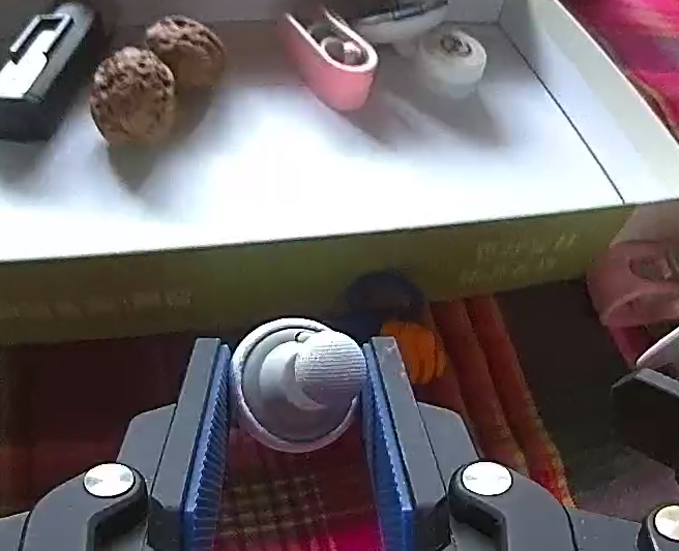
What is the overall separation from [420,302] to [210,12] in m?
0.154

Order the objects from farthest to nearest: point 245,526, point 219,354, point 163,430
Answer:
point 245,526
point 219,354
point 163,430

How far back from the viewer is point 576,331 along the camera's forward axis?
18.6 centimetres

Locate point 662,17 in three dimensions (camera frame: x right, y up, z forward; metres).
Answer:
(0.205, 0.153, 0.338)

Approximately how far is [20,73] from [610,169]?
0.213m

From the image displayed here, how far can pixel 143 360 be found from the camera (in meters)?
0.157

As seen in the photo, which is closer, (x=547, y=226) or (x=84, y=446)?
(x=84, y=446)

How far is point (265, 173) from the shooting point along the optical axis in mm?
201

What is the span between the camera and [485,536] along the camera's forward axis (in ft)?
0.256

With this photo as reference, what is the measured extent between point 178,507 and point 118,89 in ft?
0.456

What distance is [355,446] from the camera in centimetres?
15.4

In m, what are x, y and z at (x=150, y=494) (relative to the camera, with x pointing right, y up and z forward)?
(-0.025, -0.030, 0.080)

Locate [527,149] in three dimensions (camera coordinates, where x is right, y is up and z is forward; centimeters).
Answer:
(7.1, 4.6, 22.9)

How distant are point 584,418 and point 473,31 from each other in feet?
0.602

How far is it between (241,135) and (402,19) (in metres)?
0.075

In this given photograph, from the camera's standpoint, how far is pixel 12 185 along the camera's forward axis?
0.178 m

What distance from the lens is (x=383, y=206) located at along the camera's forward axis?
0.658 feet

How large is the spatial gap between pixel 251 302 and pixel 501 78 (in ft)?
0.530

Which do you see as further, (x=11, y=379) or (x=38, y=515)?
(x=11, y=379)

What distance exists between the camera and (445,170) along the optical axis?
0.706ft

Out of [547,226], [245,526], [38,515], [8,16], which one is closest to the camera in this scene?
[38,515]

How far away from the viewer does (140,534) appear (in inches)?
3.01

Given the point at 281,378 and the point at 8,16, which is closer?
the point at 281,378
